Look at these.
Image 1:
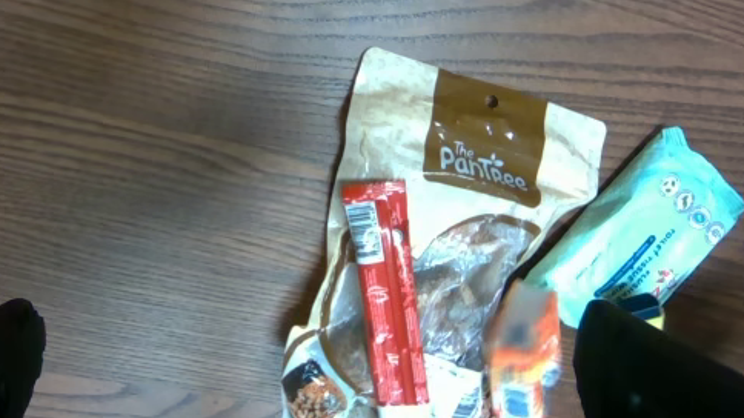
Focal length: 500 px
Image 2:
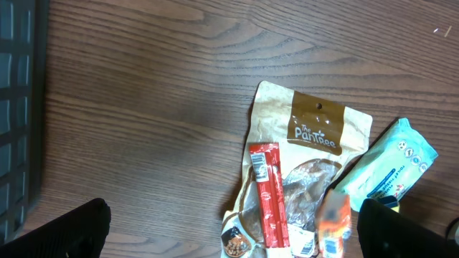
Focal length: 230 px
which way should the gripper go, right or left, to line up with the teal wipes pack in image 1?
right

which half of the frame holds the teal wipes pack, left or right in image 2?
right

